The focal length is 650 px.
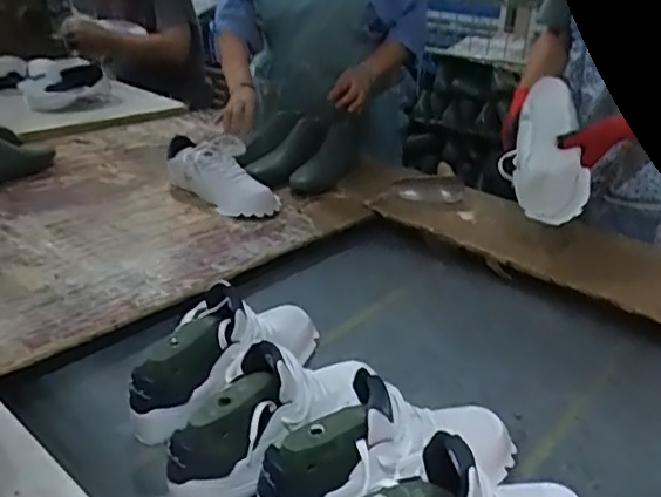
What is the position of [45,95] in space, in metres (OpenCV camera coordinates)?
(-0.739, -0.396, 1.691)

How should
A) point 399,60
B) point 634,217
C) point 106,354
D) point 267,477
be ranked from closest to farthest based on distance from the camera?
1. point 267,477
2. point 106,354
3. point 634,217
4. point 399,60

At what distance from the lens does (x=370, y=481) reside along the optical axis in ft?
1.974

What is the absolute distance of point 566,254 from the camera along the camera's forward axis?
3.549ft

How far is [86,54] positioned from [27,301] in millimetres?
1302

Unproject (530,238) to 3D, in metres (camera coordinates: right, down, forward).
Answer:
(0.346, -0.017, 1.123)

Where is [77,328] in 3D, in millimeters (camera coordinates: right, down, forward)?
(-327, 104, 845)

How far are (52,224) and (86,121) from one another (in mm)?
628

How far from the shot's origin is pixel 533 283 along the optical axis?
105.4 cm

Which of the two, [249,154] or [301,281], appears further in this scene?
[249,154]

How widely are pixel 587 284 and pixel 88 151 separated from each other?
41.08 inches

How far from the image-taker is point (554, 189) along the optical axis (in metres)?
1.035

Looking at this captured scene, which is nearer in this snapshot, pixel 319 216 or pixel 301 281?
pixel 301 281

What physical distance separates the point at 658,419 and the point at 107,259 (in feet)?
2.667

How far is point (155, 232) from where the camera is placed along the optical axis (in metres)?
1.097

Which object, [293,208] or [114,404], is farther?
[293,208]

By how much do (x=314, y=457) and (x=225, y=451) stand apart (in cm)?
9.1

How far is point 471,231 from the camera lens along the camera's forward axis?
1.169 metres

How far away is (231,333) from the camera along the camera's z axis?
741 millimetres

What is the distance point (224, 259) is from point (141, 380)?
34.4 centimetres

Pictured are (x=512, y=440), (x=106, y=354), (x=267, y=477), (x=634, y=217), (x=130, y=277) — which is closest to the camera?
(x=267, y=477)

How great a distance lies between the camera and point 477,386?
2.740ft

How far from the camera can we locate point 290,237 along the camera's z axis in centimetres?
111.8
